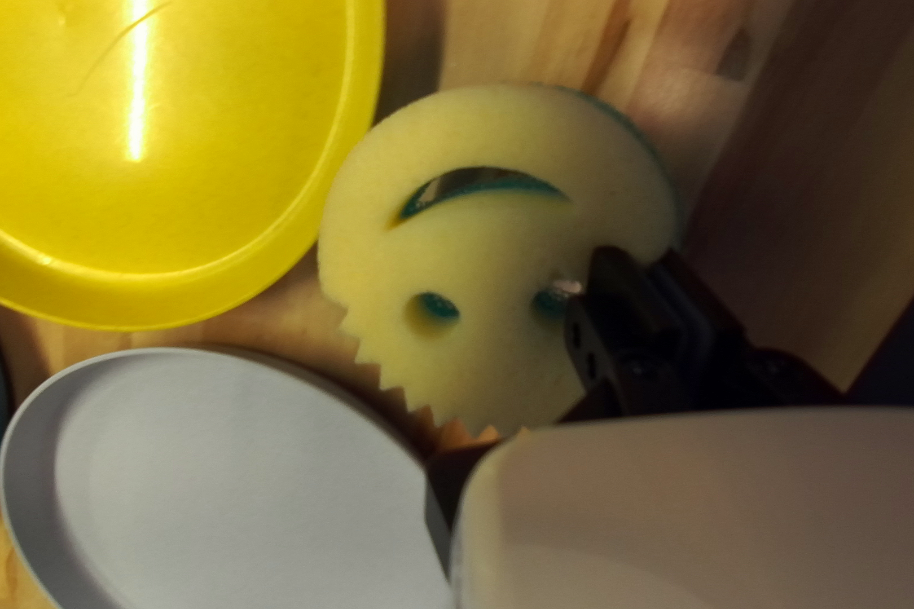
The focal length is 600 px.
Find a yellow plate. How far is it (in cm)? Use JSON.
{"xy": [104, 140], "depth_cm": 24.1}
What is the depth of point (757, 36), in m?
0.188
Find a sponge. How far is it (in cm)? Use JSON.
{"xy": [442, 267], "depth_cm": 15.9}
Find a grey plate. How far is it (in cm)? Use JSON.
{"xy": [209, 485], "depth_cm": 31.2}
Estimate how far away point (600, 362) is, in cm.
12.5
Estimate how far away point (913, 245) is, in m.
0.205
